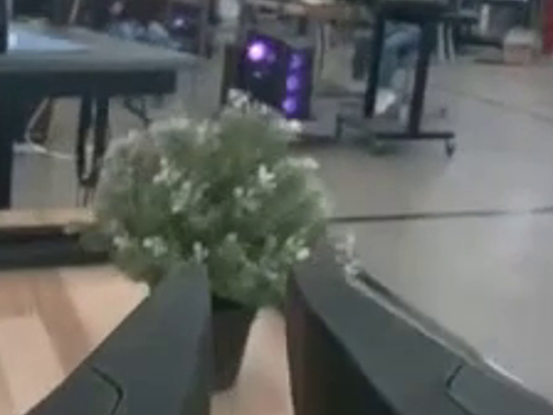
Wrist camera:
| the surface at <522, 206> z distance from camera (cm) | 427.1 |
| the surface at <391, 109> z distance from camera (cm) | 539.0 |
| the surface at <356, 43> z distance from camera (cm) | 529.8 |
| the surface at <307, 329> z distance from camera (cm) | 9.4 |
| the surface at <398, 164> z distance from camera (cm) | 479.9 |
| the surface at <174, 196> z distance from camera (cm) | 53.2 |
